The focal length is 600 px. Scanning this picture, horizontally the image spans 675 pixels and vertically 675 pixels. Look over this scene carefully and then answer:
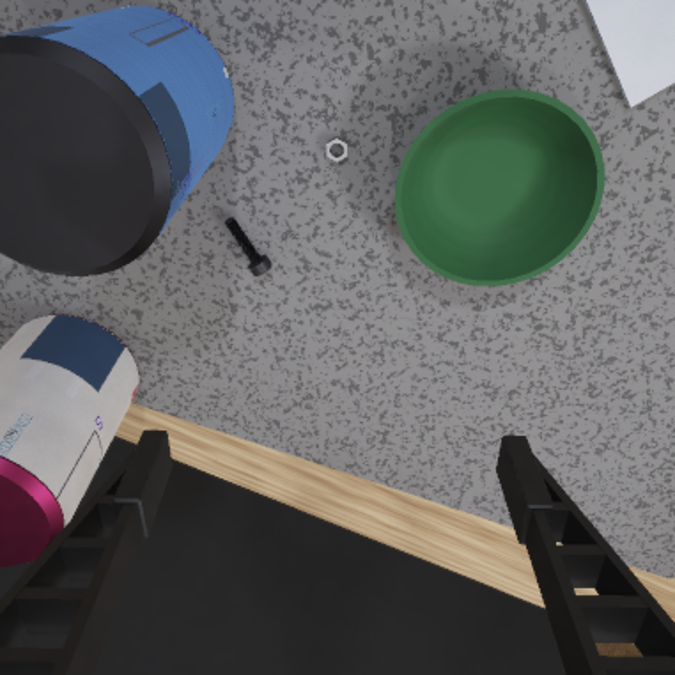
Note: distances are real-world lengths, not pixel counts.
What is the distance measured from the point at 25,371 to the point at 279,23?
19.8 cm

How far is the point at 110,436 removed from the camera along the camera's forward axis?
31.6 centimetres

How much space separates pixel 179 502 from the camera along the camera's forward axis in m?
0.71

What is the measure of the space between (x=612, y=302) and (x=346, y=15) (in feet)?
0.65

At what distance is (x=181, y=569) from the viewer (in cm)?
65.5

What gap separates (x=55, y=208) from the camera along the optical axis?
18.1 cm

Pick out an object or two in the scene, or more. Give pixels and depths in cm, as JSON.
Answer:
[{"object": "can", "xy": [77, 135], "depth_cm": 16.9}, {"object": "bolt", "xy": [252, 254], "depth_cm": 30.1}, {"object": "tile", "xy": [672, 7], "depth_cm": 23.5}, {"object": "nut", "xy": [337, 156], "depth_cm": 27.5}, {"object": "bowl", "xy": [500, 188], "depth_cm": 28.1}]

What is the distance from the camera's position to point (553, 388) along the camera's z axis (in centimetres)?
35.0

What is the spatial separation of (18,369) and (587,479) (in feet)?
1.10

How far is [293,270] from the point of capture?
0.31 m

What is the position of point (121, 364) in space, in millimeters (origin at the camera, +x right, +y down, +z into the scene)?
(-118, 14, 330)

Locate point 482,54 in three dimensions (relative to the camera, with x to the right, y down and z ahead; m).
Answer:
(0.063, -0.122, 0.252)

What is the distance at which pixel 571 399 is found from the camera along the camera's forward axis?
354mm

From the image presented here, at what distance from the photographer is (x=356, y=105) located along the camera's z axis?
0.27 m
